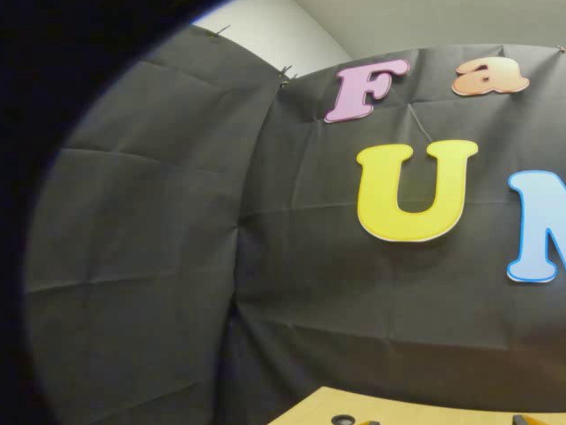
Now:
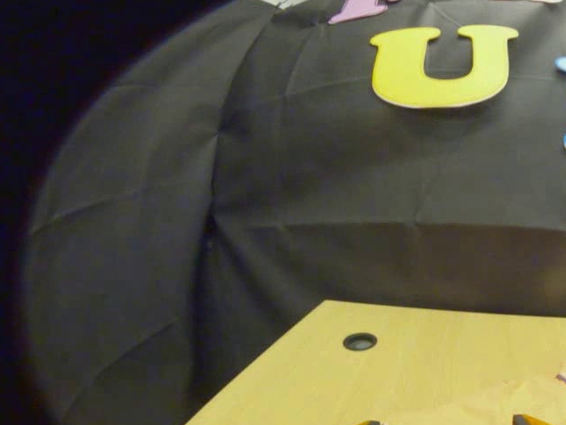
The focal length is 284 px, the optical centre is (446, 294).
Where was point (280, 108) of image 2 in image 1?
[289, 222]
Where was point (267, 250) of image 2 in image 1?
[280, 341]
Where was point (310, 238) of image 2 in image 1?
[313, 338]
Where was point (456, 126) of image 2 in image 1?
[423, 254]
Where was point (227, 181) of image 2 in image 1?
[248, 277]
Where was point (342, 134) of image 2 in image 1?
[336, 257]
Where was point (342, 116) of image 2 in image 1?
[336, 240]
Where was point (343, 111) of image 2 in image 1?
[337, 236]
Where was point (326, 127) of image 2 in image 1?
[324, 249]
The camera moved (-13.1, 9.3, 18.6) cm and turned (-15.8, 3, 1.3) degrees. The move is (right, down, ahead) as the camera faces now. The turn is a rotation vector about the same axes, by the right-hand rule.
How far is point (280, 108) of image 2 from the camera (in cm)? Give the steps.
In image 1: (289, 222)
Lens distortion: too large to triangulate
Depth by eye: about 50.5 cm
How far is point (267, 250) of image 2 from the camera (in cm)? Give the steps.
In image 1: (280, 341)
Lens distortion: too large to triangulate
Depth by eye: about 63.9 cm
